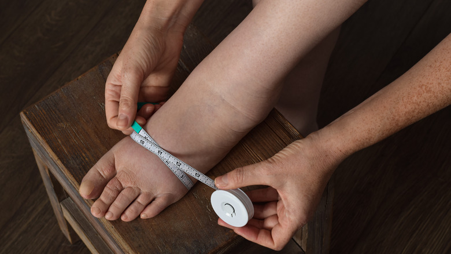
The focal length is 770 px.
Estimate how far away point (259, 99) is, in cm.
94.7
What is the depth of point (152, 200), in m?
0.953
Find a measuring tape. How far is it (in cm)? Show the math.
Location: (219, 199)
Opposite edges: (132, 127), (249, 218)
Size in the image = √((249 − 132)² + (218 − 127)²) = 148 px
Real size ≈ 17.5 cm
Depth = focal length × real size / size in the image = 770 × 17.5 / 148 = 91.0 cm
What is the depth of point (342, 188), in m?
1.334
